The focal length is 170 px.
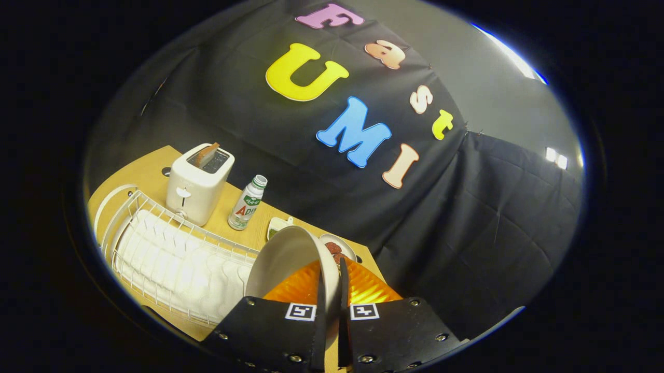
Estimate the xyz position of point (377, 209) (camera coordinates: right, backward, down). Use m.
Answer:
(0.256, -1.037, 0.113)

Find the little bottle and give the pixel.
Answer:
[247,203]

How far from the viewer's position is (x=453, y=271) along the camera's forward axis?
28.42 inches

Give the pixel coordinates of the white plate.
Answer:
(288,261)

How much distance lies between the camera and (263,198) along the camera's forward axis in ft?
2.538

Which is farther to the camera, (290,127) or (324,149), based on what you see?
(324,149)

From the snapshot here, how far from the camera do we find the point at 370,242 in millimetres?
1147

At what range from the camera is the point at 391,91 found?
2.373 ft

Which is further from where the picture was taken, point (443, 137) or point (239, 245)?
point (443, 137)

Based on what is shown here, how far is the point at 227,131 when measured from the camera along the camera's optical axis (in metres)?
0.558

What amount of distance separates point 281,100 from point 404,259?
1.257 m

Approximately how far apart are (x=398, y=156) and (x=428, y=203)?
46.3 cm

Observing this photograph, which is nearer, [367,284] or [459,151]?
[367,284]

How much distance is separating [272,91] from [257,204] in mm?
544

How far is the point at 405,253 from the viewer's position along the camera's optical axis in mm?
1024

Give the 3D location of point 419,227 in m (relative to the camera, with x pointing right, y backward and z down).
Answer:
(0.566, -1.043, 0.270)

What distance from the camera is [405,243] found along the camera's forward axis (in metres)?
1.059

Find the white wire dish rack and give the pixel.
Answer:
(171, 254)

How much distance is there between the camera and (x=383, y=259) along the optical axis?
3.606 ft

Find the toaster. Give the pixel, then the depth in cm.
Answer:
(198, 182), 25.2 cm

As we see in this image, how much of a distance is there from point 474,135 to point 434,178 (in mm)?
617
